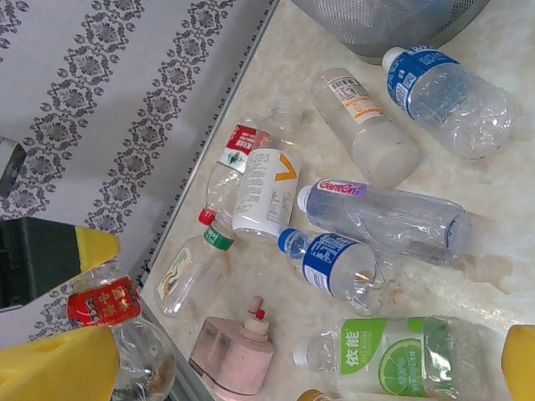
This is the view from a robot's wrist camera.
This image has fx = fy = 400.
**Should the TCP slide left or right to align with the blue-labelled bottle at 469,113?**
right

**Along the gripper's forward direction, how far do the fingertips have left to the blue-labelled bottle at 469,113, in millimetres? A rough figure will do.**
~248 millimetres

